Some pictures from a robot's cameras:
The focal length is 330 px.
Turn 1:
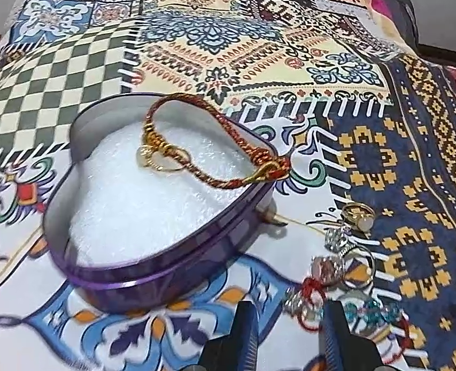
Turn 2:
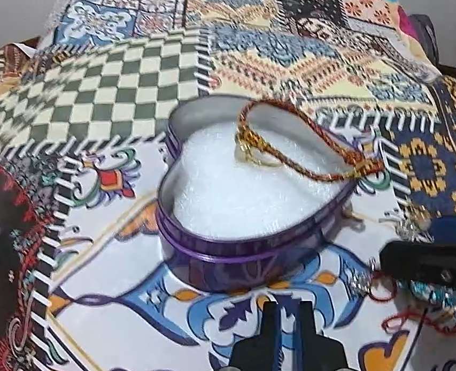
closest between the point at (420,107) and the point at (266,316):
point at (266,316)
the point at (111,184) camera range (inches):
6.8
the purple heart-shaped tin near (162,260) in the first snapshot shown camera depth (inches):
4.1
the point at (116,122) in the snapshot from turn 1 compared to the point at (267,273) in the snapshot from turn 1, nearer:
point at (267,273) in the snapshot from turn 1
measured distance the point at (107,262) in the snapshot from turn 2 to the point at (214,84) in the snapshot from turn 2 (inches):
5.5
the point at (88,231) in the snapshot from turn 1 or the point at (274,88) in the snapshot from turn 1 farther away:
point at (274,88) in the snapshot from turn 1
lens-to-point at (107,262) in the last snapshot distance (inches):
5.5
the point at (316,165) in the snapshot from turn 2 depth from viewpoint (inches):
6.0
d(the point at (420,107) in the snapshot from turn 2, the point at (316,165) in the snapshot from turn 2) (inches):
4.9
